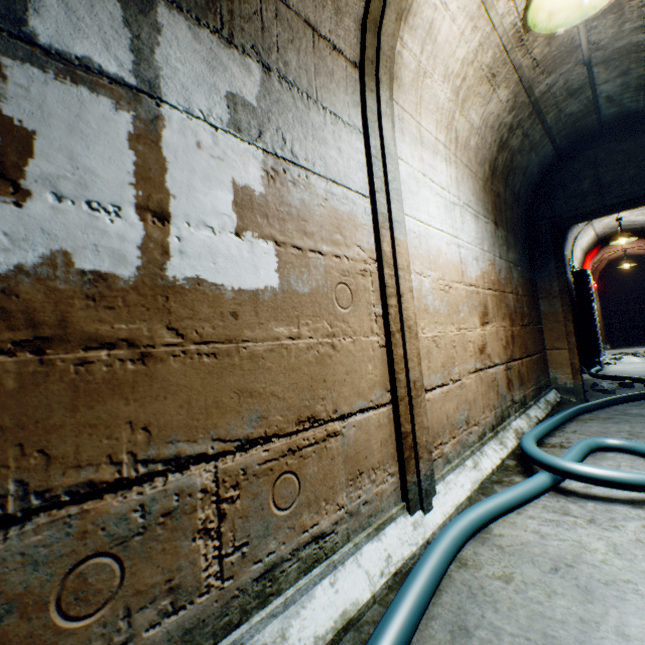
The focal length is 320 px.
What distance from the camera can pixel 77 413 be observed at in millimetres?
673

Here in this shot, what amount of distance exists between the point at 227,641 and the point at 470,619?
75 cm

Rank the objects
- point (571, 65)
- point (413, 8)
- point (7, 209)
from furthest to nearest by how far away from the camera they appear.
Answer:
1. point (571, 65)
2. point (413, 8)
3. point (7, 209)

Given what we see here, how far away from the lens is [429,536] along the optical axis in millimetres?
1419

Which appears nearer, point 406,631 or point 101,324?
point 101,324

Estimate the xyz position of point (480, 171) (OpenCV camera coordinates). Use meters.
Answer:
(1.40, -1.34, 2.87)

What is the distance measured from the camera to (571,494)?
172cm

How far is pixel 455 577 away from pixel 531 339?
3.13 meters

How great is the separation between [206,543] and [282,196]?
1.09 meters

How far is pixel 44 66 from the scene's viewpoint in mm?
707

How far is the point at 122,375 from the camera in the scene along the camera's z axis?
0.74m

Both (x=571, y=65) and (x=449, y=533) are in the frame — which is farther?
(x=571, y=65)

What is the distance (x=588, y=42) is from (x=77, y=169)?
12.1 feet

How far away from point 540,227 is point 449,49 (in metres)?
2.83

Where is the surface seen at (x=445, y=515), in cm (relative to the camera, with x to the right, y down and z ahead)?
(59, 93, 155)

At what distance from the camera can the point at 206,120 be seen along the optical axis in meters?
0.98

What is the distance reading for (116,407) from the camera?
2.38ft

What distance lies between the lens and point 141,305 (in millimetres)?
787

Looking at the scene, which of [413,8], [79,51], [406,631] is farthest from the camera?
[413,8]

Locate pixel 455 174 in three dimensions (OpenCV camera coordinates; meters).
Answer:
(1.01, -1.13, 2.46)

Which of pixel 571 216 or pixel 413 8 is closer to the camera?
pixel 413 8

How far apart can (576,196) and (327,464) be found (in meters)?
4.50

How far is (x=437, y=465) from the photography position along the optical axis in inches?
68.5
